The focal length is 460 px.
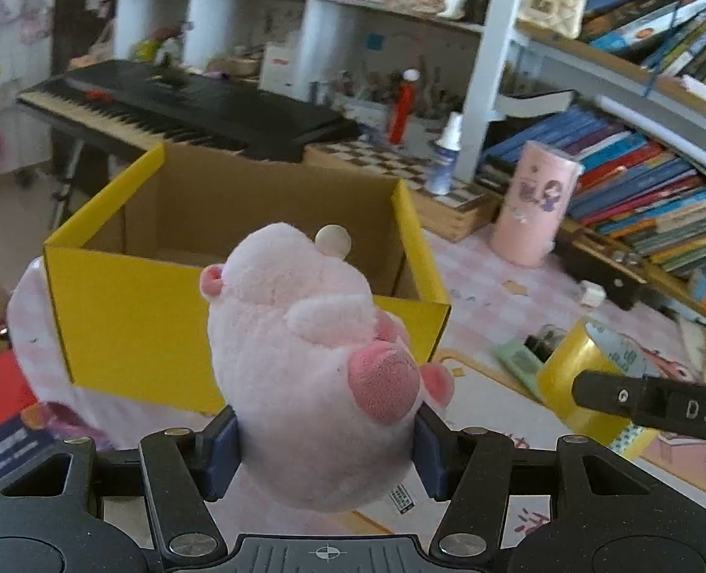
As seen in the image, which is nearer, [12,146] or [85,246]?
[85,246]

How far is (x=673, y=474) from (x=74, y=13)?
263.7 centimetres

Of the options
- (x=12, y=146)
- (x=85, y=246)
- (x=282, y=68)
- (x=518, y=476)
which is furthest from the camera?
(x=12, y=146)

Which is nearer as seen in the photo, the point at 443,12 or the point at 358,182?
the point at 358,182

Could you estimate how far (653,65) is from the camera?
1.834ft

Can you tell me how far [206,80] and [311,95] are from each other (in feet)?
0.87

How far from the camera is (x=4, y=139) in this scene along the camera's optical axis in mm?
1861

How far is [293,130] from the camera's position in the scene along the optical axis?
30.27 inches

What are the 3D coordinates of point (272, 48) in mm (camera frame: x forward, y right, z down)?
(960, -181, -557)

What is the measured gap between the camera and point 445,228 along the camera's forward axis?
0.62 metres

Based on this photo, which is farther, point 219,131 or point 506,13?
point 219,131

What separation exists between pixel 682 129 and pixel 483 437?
2.758ft

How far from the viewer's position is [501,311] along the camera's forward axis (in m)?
0.50

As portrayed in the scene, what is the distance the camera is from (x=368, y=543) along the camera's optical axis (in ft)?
0.20

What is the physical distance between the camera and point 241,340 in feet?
0.38

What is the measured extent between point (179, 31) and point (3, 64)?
135.8 cm

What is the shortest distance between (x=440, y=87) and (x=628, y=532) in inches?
39.45

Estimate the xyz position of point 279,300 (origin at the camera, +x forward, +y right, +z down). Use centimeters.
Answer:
(11.7, -1.9, 0.3)

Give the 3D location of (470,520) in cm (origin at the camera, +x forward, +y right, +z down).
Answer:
(6.6, 1.9, 3.8)

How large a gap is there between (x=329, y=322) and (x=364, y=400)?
2.1 centimetres

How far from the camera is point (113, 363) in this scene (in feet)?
0.89

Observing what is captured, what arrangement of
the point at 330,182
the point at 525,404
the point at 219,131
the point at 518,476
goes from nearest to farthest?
the point at 518,476, the point at 525,404, the point at 330,182, the point at 219,131

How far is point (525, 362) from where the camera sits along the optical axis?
0.40 meters
